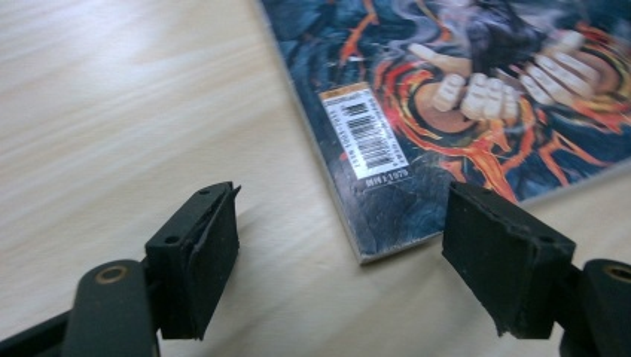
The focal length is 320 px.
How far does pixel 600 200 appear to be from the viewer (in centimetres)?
12.1

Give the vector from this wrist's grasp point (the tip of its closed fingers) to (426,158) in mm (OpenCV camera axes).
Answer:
(32, -15, 8)

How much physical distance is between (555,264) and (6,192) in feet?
0.530

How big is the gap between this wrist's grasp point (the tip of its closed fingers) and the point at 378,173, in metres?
0.016

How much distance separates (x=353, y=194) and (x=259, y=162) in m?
0.037

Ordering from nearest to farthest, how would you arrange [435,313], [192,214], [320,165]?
[192,214], [435,313], [320,165]

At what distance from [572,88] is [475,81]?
4.3 cm

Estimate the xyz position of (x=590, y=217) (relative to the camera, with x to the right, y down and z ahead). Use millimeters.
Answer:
(101, 14, 118)

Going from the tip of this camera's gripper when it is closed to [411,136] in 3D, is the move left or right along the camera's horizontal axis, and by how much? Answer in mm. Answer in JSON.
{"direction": "right", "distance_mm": 28}

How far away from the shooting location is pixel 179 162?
0.396 feet

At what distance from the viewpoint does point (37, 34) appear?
146 millimetres

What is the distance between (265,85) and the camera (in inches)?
5.49

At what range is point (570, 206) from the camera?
0.119 m

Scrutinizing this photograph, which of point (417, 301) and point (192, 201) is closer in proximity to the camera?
point (192, 201)

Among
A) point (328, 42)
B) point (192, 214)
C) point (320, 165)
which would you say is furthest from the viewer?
point (328, 42)

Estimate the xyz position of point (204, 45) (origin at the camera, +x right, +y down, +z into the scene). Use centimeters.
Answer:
(-5.1, -6.2, 14.8)

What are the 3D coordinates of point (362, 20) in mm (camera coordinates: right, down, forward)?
(22, -74, 150)

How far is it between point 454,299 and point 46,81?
17.9 centimetres

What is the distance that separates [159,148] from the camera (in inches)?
4.84

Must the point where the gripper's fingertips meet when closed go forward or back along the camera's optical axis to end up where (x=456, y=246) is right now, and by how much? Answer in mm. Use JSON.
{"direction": "back", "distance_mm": 28}

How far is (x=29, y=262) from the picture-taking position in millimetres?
102

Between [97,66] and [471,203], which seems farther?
[97,66]

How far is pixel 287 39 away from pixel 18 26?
0.124 metres

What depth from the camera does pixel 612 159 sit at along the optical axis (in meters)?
0.126

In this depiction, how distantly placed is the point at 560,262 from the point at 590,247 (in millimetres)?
73

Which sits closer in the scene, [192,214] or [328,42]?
[192,214]

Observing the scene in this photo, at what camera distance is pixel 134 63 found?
5.56 inches
